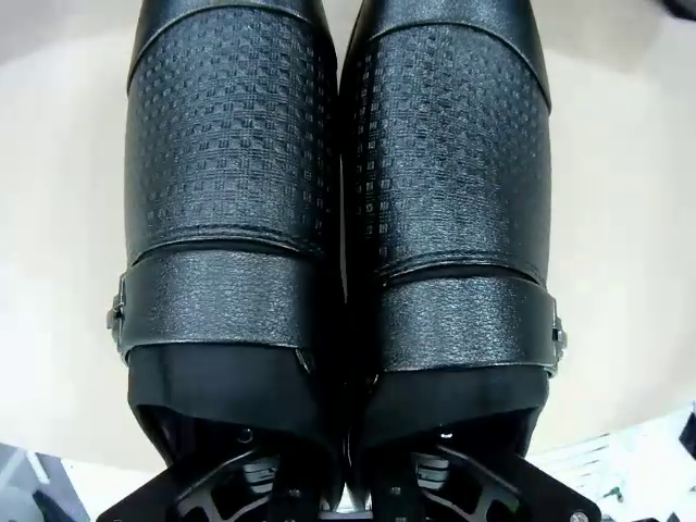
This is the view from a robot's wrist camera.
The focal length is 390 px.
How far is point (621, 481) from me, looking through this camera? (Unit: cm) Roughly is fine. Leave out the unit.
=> 47
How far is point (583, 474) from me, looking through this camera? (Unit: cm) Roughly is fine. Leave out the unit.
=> 51
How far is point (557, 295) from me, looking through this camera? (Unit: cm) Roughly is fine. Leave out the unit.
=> 25
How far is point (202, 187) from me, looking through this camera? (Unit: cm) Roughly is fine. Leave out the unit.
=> 10
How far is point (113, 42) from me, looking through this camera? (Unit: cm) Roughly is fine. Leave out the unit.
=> 17
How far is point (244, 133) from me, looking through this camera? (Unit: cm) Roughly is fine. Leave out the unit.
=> 10
